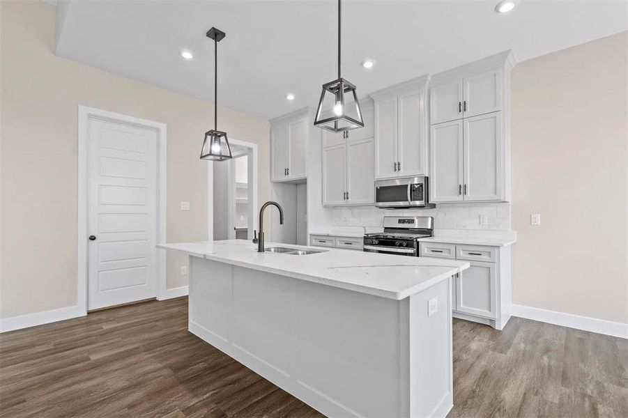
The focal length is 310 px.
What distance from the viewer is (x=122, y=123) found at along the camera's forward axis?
382 cm

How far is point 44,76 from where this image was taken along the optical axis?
3197 millimetres

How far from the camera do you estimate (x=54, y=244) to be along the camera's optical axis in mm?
3244

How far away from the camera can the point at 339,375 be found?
170cm

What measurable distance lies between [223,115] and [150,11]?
2.21 metres

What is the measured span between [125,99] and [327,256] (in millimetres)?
3336

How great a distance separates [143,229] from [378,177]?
3.15 m

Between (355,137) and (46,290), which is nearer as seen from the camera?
(46,290)

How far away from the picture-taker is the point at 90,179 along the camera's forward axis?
3.56m

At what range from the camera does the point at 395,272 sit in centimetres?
158

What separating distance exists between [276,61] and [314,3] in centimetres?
103

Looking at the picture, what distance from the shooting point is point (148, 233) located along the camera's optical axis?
402 cm

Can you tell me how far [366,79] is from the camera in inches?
150

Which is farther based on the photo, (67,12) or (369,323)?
(67,12)

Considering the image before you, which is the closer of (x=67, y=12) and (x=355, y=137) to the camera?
(x=67, y=12)

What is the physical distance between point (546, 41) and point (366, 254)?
2810mm

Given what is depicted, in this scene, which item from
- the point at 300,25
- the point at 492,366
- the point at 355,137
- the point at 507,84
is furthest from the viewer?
the point at 355,137

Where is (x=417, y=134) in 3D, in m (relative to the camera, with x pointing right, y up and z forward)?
(1.29, 0.92, 3.83)

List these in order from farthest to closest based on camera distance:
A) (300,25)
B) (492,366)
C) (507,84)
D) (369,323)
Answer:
(507,84) → (300,25) → (492,366) → (369,323)

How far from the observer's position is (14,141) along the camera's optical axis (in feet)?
9.84

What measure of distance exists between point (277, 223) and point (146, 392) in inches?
143

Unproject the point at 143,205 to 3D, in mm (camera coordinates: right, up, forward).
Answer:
(-2196, 49, 3980)

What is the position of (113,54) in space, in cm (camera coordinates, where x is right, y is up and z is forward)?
(-211, 163, 326)
